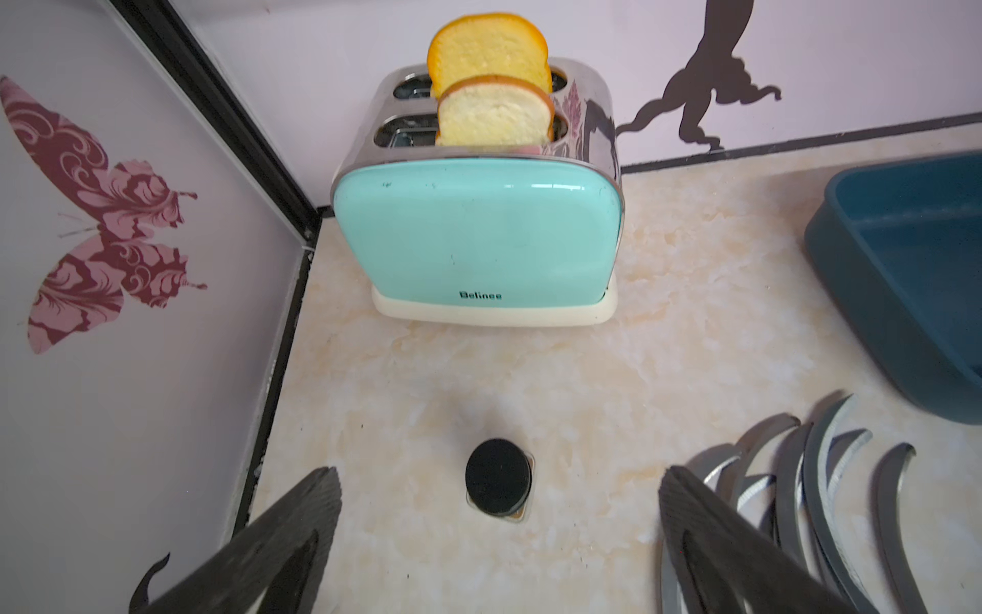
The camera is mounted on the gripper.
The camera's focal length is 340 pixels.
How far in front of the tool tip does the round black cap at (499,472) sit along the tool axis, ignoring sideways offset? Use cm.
8.5 centimetres
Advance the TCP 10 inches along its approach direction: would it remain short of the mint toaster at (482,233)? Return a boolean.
false
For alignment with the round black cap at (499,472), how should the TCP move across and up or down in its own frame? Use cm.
0.3 centimetres to the right, 10.6 centimetres down
